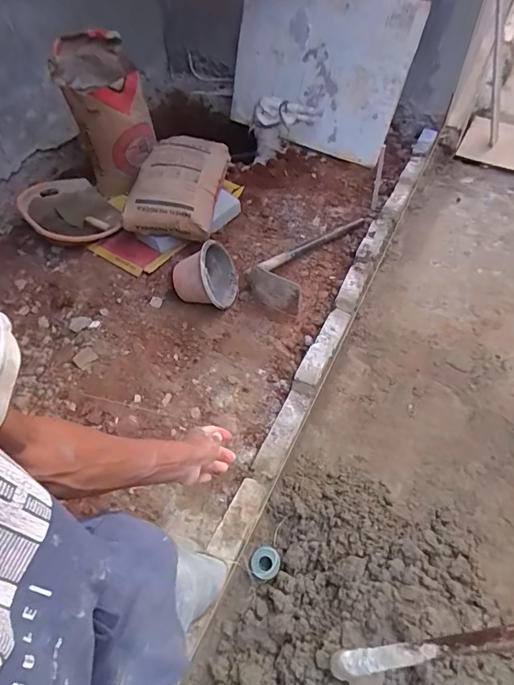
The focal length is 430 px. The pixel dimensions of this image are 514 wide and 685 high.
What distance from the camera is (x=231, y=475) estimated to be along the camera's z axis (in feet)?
4.336

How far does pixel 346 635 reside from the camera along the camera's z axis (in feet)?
3.522

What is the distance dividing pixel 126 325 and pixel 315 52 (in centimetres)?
141.4

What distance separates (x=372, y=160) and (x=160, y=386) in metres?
1.410

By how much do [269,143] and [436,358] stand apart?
1.368 m

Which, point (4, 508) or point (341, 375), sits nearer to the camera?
point (4, 508)

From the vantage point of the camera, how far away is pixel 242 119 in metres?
2.279

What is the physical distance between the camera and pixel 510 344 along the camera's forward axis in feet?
5.721

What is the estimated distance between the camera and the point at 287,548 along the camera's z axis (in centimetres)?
132.1

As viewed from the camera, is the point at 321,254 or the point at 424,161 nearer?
the point at 321,254

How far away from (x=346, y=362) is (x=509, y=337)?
69.7 cm

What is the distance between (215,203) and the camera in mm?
1885

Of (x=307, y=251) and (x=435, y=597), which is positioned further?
(x=307, y=251)

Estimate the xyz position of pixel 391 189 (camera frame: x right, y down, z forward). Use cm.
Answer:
(61.5, -70.1, 197.7)

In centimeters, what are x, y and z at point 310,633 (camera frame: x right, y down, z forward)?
(14.0, 76.1, 112.8)

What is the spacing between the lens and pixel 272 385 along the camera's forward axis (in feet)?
5.009

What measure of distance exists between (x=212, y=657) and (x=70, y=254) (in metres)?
1.576

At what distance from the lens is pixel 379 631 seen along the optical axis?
1.087 meters

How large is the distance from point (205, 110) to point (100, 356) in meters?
1.669

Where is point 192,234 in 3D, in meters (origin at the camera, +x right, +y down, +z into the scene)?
(-0.257, -0.428, 1.713)

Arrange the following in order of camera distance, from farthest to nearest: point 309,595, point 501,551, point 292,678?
point 501,551
point 309,595
point 292,678

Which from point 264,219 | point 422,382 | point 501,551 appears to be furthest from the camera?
point 264,219

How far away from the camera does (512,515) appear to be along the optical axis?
1.403 metres
